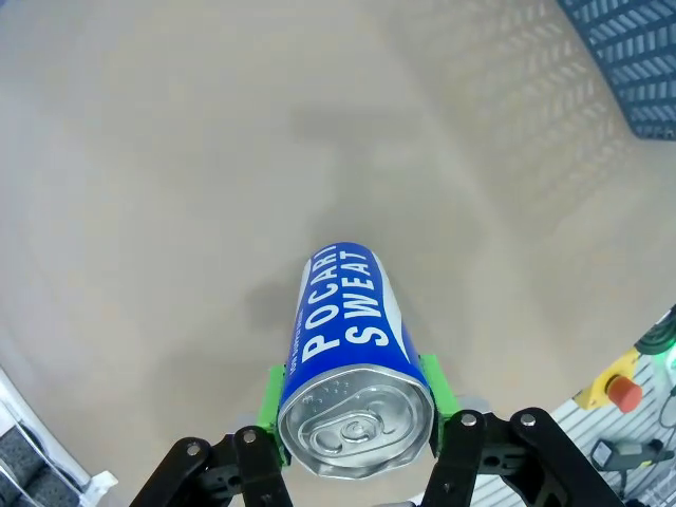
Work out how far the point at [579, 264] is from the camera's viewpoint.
Approx. 25.3 cm
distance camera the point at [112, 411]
Approx. 27.0 cm
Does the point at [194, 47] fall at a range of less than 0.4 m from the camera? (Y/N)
Y
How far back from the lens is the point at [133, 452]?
Approx. 27.9 cm
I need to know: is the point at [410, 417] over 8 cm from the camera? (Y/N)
Y
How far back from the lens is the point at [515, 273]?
Approx. 25.3 cm
